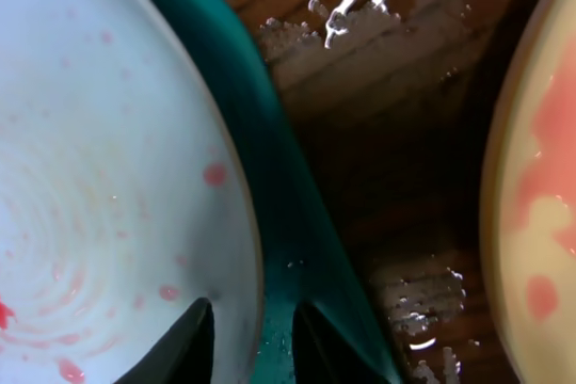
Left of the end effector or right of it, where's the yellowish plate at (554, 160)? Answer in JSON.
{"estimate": "right"}
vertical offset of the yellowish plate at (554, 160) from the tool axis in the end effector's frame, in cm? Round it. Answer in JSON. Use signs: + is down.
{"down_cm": -5}
